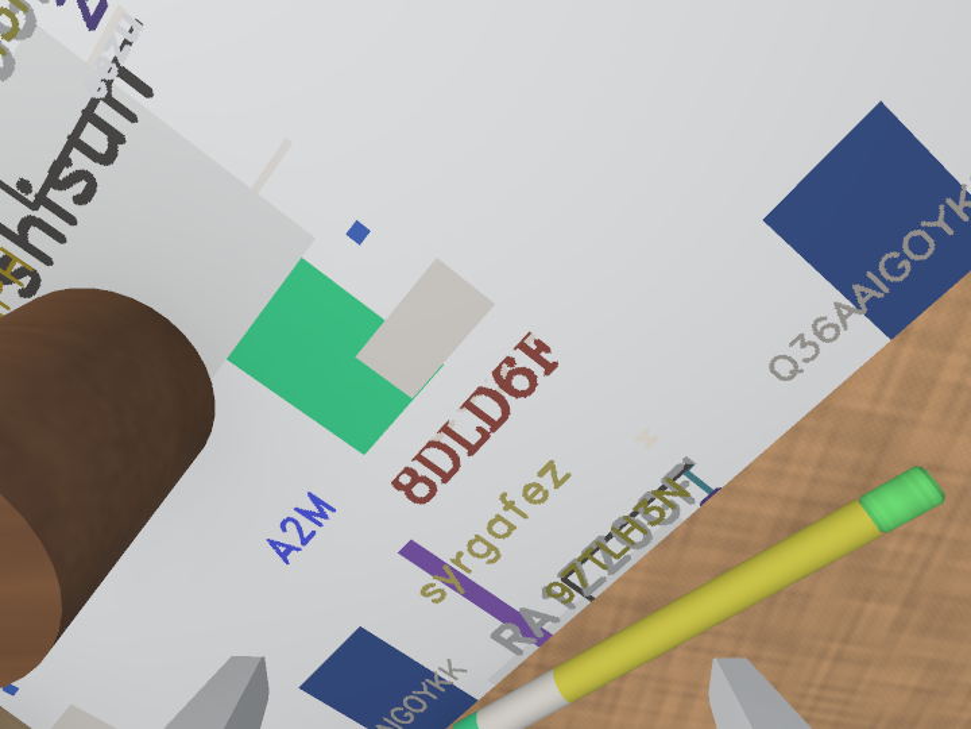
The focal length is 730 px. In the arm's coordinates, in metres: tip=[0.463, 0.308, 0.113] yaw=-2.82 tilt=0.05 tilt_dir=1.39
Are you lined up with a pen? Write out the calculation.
Pen: at (715, 601)
Where the gripper would land: (493, 542)
Error right in the picture ≈ 0.049 m
Error up in the picture ≈ -0.009 m
Picture right, in the arm's axes = (cos(yaw), sin(yaw)) = (cos(-2.82), sin(-2.82)) = (-0.949, -0.316)
Picture up, in the arm's axes = (-sin(yaw), cos(yaw)) = (0.316, -0.949)
Move = error right × picture right + error up × picture up = 0.049 × (-0.949, -0.316) + (-0.009) × (0.316, -0.949) = (-0.049, -0.007) m
Target = tip + move = (0.463, 0.308) + (-0.049, -0.007) = (0.414, 0.301) m
Length of the move = √((-0.049)² + (-0.007)²) = 0.049 m
Lined up (within 0.02 m)? 0.049 ≥ 0.02, so no
